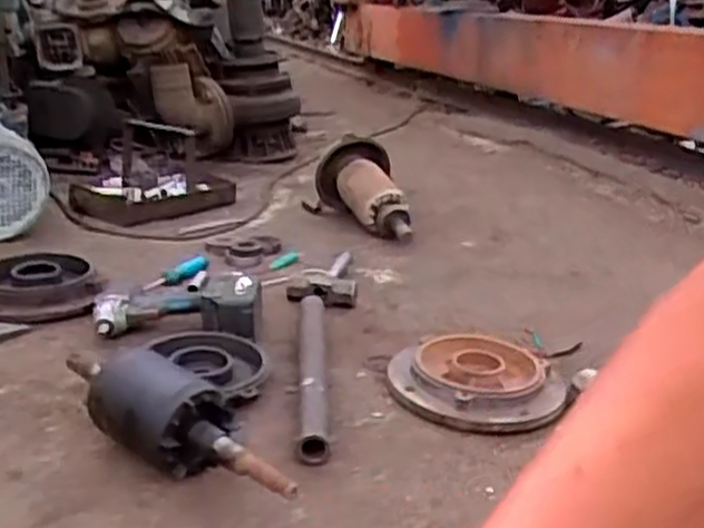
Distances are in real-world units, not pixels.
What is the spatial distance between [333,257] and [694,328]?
4.264 ft

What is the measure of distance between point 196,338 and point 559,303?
607mm

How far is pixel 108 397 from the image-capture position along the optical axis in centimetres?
97.1

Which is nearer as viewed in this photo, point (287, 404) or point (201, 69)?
point (287, 404)

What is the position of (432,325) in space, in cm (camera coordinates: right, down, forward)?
(13.1, 10.0, 136.1)

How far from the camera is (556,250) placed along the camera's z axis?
1.596m

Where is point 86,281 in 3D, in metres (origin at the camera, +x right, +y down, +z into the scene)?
(-0.431, 0.028, 1.390)

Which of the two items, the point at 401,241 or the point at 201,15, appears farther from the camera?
the point at 201,15

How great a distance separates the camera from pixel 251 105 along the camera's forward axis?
2208 millimetres

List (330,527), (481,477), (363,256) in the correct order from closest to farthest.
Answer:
(330,527)
(481,477)
(363,256)

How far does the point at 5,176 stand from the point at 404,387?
36.91 inches

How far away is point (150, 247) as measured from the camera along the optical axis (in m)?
1.708

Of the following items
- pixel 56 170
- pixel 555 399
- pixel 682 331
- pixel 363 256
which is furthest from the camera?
pixel 56 170

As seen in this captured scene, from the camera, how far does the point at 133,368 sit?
98.9 centimetres

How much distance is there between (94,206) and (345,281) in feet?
2.135

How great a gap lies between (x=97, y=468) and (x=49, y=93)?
159.0cm

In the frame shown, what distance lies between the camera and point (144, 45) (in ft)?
7.406

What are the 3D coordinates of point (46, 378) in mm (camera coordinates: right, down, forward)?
(-417, 156, 1168)

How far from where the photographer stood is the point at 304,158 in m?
2.200

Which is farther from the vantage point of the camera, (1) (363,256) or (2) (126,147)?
(2) (126,147)

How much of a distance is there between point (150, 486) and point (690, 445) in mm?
726

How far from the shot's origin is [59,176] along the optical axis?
2.161 m

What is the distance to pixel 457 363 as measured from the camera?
116.4cm
